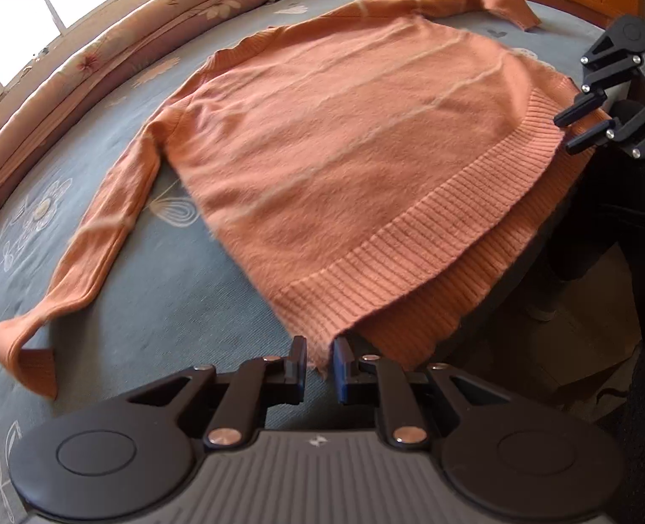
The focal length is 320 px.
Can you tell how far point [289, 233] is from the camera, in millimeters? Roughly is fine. 227
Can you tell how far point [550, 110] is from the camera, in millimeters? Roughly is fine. 238
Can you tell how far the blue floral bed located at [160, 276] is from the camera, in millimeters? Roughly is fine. 243
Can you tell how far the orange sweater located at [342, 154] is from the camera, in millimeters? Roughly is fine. 256
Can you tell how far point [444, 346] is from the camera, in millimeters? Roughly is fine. 185
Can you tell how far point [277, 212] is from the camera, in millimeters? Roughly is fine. 238
